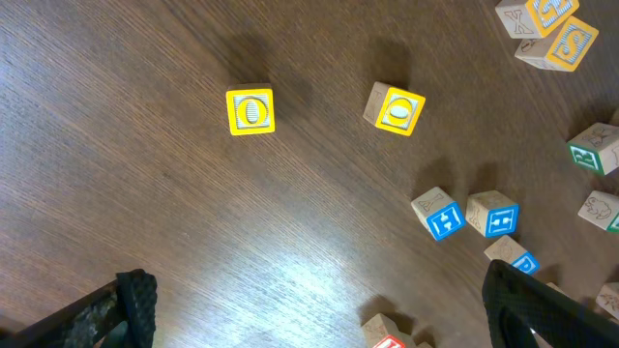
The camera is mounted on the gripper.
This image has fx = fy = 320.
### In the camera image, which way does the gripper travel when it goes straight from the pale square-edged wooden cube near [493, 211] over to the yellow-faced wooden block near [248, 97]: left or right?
left

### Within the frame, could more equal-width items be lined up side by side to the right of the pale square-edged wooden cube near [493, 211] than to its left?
no

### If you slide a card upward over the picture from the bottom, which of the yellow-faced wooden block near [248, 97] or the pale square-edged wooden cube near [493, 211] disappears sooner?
the pale square-edged wooden cube

